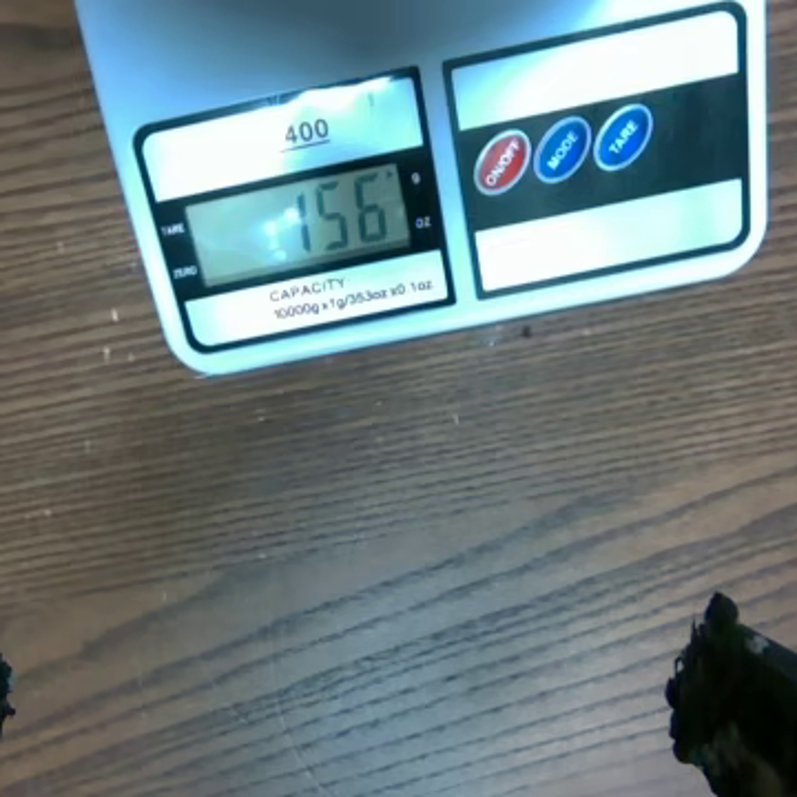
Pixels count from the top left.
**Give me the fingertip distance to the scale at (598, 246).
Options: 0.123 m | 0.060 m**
0.123 m

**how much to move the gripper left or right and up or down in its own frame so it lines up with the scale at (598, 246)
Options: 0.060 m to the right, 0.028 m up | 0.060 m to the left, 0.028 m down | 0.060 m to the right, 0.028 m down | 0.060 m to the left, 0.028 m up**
0.060 m to the right, 0.028 m up

